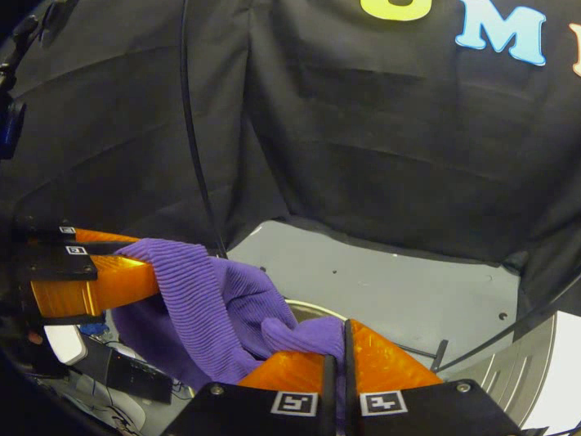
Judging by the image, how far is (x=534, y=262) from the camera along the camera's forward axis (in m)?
0.877

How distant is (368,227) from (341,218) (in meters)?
0.142

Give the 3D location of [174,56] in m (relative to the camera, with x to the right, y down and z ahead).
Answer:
(-0.497, -0.687, 0.768)

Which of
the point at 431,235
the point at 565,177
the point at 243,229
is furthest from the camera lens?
the point at 243,229

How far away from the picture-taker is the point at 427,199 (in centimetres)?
100.6

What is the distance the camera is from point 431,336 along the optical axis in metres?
0.842

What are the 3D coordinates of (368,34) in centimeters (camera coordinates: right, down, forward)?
(25.5, -77.6, 72.3)

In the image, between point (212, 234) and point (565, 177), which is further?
point (212, 234)

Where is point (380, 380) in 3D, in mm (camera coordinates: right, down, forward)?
(29, 70, 76)

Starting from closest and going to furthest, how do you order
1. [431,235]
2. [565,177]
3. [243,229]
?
[565,177], [431,235], [243,229]

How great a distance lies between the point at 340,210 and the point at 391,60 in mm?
799

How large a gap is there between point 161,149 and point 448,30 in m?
1.206

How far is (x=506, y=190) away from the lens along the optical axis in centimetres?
80.7

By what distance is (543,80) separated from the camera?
1.527ft

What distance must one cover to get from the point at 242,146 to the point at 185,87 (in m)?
0.644

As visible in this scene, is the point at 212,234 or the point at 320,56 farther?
the point at 212,234

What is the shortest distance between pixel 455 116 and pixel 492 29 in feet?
1.465

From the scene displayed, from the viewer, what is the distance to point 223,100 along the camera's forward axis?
100.3 cm

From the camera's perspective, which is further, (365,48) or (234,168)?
(234,168)

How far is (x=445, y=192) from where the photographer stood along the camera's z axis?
0.947m

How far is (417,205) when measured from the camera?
41.25 inches

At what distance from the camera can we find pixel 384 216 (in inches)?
45.80

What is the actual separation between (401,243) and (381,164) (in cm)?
51.4
